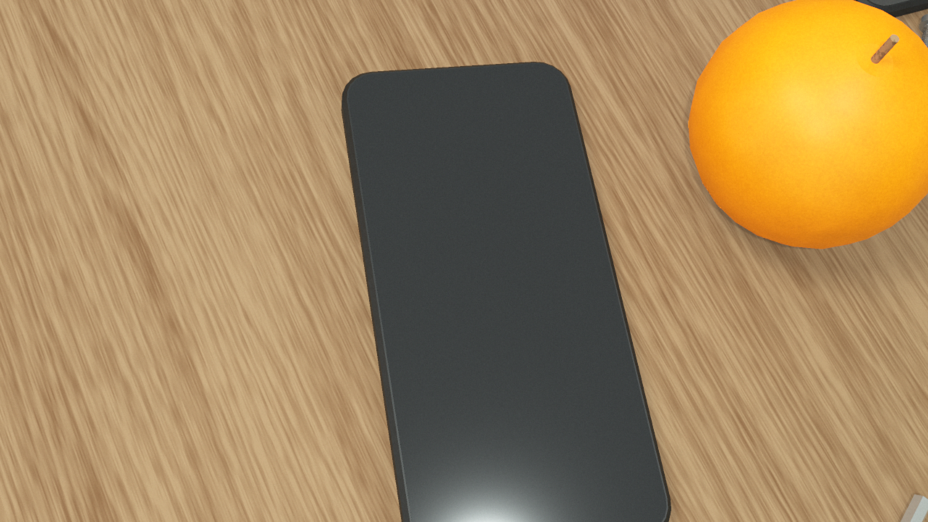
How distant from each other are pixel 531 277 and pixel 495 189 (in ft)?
0.100

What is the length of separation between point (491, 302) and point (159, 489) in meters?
0.106

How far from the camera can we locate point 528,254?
31.1 centimetres

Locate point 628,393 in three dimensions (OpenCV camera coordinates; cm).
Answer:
(4.8, 3.9, 29.8)

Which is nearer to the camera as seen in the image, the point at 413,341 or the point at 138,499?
the point at 138,499

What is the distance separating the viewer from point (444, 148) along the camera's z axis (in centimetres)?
32.0

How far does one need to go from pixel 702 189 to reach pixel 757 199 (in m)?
0.045

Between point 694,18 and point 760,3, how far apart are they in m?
0.028

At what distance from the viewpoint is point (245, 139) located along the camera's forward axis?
320mm

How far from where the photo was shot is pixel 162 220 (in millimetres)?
306

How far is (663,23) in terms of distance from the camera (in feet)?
1.192

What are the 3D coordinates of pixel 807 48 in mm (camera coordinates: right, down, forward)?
(95, -59, 283)

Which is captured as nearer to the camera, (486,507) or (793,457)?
(486,507)

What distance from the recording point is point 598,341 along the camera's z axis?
30.3 cm

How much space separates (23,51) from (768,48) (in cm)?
22.6

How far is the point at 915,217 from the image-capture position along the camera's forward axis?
348mm

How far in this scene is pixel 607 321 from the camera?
0.306m

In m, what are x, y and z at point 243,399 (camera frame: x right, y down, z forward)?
(-0.062, 0.039, 0.289)

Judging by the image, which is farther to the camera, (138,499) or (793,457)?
(793,457)

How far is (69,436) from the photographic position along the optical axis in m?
0.277

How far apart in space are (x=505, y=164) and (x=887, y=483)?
0.151 meters
